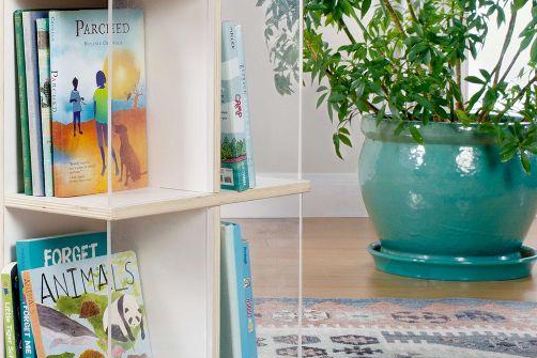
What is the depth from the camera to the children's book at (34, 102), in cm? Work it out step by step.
Edge pixels: (32, 10), (34, 195)
Physical size across the line of sight ≈ 20.8 cm
Size in the image = sqrt((34 - 32)^2 + (195 - 10)^2) = 185 px
Focal length ≈ 2440 px
Distance from the camera = focal length * physical size / size in the image = 2440 * 20.8 / 185 = 274.3 cm
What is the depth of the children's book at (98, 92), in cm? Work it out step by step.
Edge pixels: (96, 9), (101, 194)
Physical size across the line of sight ≈ 20.6 cm
Size in the image = sqrt((101 - 96)^2 + (194 - 9)^2) = 185 px
Distance from the camera = focal length * physical size / size in the image = 2440 * 20.6 / 185 = 271.7 cm
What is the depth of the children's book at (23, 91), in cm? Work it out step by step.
Edge pixels: (18, 10), (25, 194)
Physical size across the line of sight ≈ 20.7 cm
Size in the image = sqrt((25 - 18)^2 + (194 - 10)^2) = 184 px
Distance from the camera = focal length * physical size / size in the image = 2440 * 20.7 / 184 = 274.5 cm
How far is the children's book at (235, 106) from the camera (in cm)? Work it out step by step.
Edge pixels: (237, 24), (236, 191)
Physical size across the line of sight ≈ 19.2 cm
Size in the image = sqrt((237 - 236)^2 + (191 - 24)^2) = 167 px
Distance from the camera = focal length * physical size / size in the image = 2440 * 19.2 / 167 = 280.5 cm
